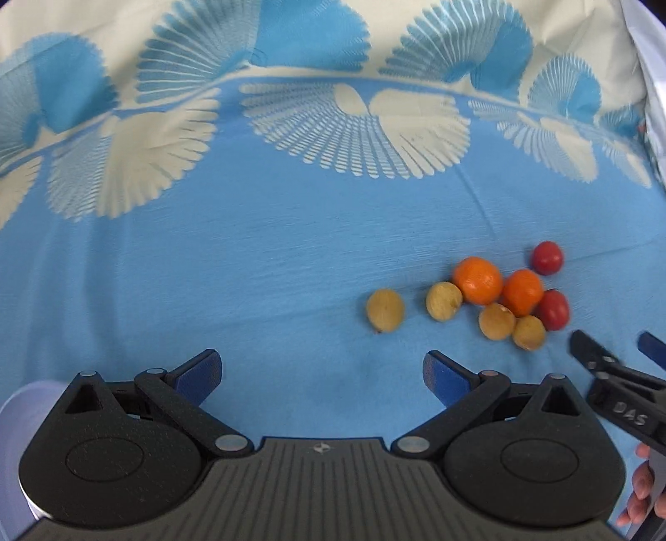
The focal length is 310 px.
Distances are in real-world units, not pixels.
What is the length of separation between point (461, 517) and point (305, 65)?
34.3cm

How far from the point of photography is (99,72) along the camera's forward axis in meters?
0.22

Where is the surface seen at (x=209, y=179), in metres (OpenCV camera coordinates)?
(-0.102, -0.087, 0.249)

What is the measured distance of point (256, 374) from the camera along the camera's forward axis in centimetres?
17.8

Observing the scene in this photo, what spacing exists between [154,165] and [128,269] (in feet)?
0.37

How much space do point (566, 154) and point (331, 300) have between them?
414 millimetres

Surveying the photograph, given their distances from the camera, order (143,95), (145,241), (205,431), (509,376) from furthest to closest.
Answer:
(143,95) > (145,241) > (509,376) > (205,431)

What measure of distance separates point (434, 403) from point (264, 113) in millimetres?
296

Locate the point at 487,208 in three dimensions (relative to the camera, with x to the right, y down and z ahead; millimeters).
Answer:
(150, -64, 252)

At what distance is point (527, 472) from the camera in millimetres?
43

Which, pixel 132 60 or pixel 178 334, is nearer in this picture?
pixel 178 334

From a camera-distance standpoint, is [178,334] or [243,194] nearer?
[178,334]

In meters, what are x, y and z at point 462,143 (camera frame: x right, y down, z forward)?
(0.151, -0.149, 0.295)

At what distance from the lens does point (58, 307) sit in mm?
179

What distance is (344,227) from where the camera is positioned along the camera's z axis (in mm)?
232

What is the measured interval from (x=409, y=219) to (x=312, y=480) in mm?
220

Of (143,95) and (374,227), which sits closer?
(374,227)

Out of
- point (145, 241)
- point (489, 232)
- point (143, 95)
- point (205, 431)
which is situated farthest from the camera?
point (143, 95)

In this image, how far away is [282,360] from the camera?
0.18m

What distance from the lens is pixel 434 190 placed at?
257 millimetres

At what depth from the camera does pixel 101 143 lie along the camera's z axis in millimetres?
247

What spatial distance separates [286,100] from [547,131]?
0.39m

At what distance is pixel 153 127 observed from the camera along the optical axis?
0.853 feet
